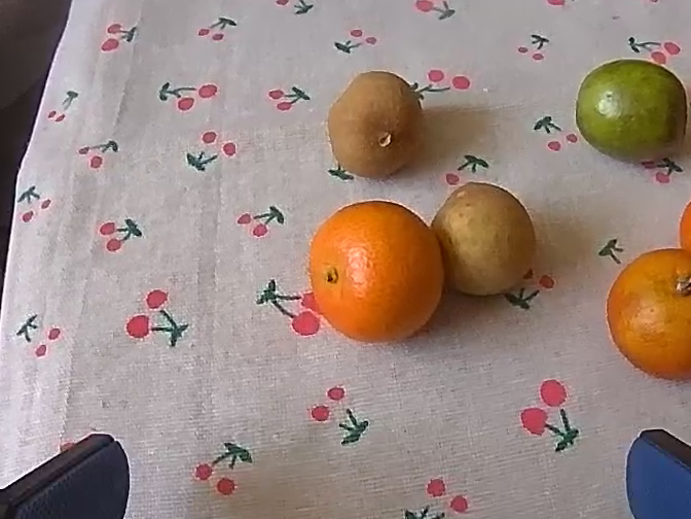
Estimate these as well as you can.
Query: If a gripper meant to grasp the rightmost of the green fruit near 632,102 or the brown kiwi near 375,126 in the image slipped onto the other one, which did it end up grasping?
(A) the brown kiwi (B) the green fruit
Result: A
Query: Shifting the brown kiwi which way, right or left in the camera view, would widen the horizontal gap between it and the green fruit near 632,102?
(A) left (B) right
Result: A
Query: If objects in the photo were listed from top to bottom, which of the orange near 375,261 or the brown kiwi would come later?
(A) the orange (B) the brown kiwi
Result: A
